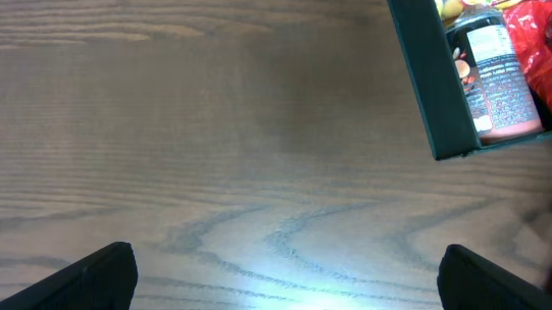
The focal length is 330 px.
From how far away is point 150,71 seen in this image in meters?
0.351

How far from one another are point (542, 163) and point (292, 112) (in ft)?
0.788

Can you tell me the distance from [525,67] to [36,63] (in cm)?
50.1

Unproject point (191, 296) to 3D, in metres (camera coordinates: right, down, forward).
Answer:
(-0.081, 0.136, 0.324)

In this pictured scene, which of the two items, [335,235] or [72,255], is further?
[72,255]

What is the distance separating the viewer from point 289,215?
321mm

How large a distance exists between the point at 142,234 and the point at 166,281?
0.053 metres

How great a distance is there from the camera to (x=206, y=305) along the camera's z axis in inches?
12.66

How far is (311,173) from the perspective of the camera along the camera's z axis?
0.323m

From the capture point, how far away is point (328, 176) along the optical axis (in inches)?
12.65

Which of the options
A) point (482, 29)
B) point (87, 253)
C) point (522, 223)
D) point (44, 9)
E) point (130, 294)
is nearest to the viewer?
point (130, 294)

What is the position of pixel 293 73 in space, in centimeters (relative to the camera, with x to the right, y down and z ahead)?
(1.8, -8.3, 33.5)

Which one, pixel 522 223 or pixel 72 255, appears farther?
pixel 72 255

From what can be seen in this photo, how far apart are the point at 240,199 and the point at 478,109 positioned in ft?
0.724

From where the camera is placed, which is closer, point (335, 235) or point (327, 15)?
point (335, 235)

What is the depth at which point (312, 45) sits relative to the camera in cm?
33.6

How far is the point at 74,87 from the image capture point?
1.175 ft

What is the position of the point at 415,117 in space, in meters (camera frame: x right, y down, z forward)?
(0.136, -0.036, 0.318)

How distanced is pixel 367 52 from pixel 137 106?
0.245m

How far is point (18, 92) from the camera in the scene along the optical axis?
0.364 metres

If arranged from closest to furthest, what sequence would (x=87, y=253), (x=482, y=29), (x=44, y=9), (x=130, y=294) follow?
(x=130, y=294)
(x=482, y=29)
(x=87, y=253)
(x=44, y=9)

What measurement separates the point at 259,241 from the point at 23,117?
0.944ft

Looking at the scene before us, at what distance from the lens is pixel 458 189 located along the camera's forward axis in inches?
12.10
